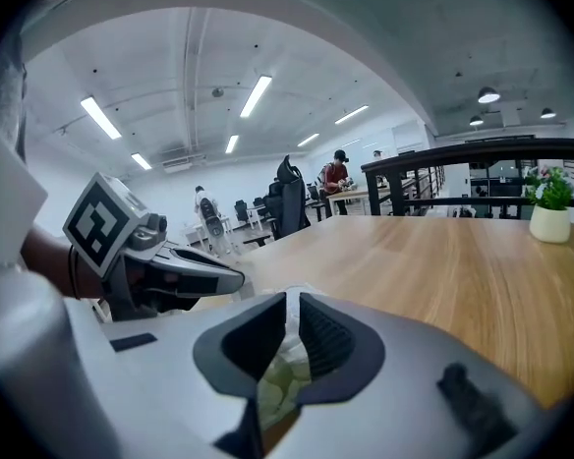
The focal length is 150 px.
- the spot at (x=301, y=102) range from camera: 361.2 cm.
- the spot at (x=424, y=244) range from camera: 29.8 cm.
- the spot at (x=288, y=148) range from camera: 623.2 cm.
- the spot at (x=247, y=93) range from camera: 277.9 cm.
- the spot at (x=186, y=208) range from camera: 481.4 cm.
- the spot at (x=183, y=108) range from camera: 231.5 cm.
